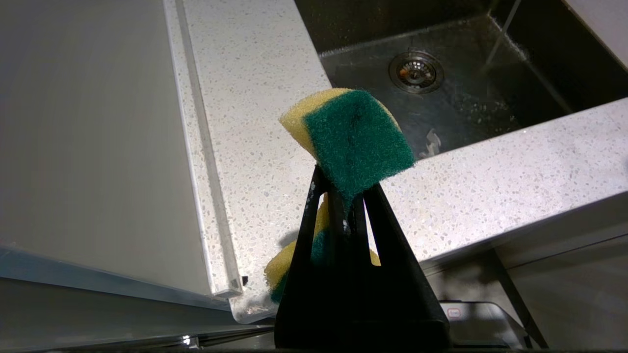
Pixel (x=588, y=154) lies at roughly 29.5cm from the camera.
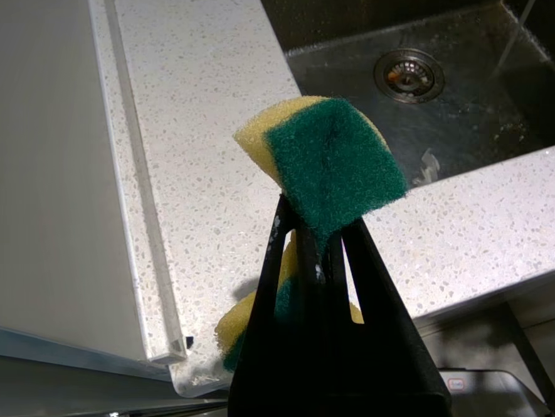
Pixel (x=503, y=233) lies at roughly 26.9cm from the camera.
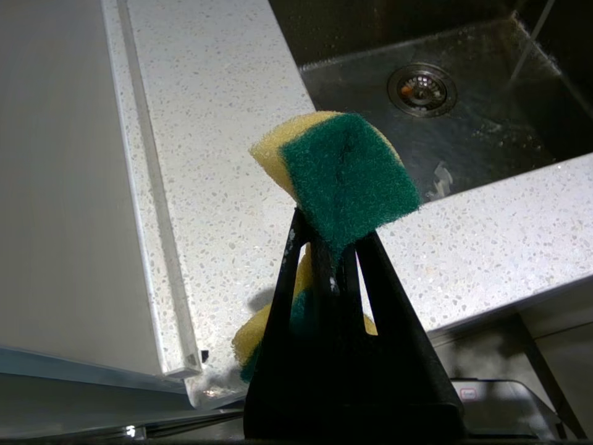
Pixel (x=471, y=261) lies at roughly 26.1cm from the camera.
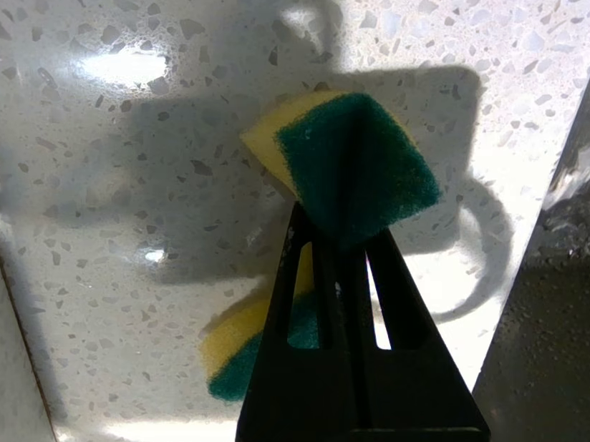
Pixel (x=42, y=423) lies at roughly 15.6cm from the camera.
